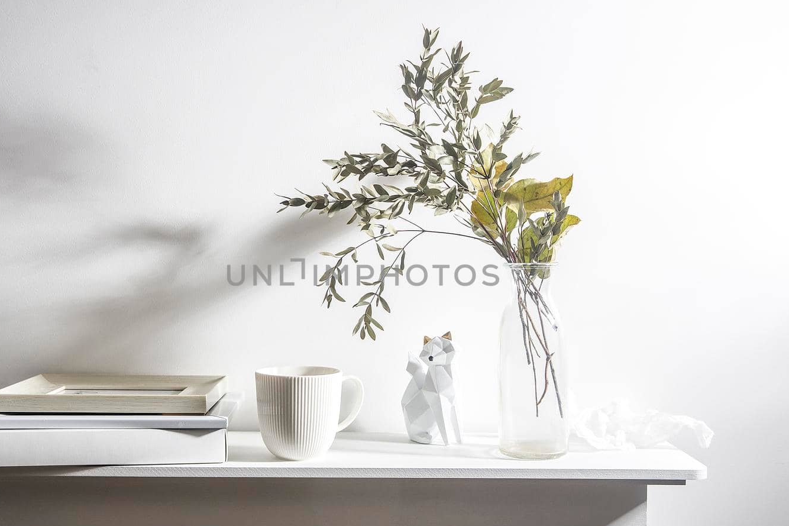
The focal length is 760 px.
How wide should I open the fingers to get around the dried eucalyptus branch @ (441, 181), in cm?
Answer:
about 24.0 centimeters
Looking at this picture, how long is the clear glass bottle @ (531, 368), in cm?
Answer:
about 18.0 centimeters
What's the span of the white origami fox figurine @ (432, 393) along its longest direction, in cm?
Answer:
about 10.4 centimeters
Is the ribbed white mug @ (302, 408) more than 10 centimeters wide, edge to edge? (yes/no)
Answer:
no
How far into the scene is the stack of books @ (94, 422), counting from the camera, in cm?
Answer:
about 66.7 centimeters
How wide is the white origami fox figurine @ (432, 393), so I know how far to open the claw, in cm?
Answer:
about 5.2 centimeters
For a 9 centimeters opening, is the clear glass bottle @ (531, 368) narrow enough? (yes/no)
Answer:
yes
